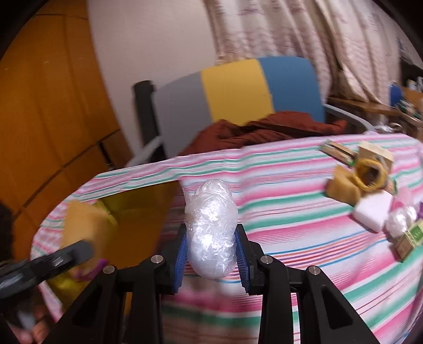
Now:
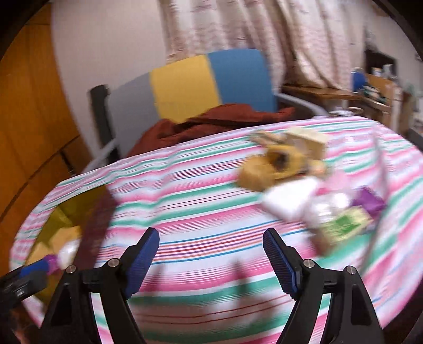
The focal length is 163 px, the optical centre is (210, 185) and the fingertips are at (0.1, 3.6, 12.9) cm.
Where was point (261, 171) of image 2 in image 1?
[353, 183]
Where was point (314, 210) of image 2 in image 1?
[395, 221]
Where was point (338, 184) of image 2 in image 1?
[406, 198]
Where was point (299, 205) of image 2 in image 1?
[384, 216]
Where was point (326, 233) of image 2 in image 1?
[403, 241]
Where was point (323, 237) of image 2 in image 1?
[400, 245]
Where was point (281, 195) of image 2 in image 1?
[371, 207]
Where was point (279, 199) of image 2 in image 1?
[370, 210]
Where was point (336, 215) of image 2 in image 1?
[410, 225]
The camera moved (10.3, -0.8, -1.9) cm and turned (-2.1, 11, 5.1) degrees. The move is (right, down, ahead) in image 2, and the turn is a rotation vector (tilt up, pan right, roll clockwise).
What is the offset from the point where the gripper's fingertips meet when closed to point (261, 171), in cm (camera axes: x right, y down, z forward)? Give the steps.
In image 1: (353, 183)
Lens distortion: too large to triangulate
Depth by eye ≈ 24.3 cm
Right of the camera ≈ 7.9 cm
Down from the camera ≈ -2.2 cm
From the fingertips = (right, down, depth) - fingertips = (7.9, -2.2, 24.3) - (0.1, 3.6, 12.9) = (7.8, -5.8, 11.4) cm
Between the fingers? no
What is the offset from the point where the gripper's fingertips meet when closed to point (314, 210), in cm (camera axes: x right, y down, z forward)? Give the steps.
In image 1: (395, 221)
Lens distortion: too large to triangulate
Depth by eye ≈ 16.8 cm
Right of the camera ≈ 12.7 cm
Down from the camera ≈ 3.0 cm
From the fingertips = (right, down, depth) - fingertips = (12.7, 3.0, 16.8) - (0.1, 3.6, 12.9) = (12.6, -0.6, 3.9) cm
Between the fingers? no
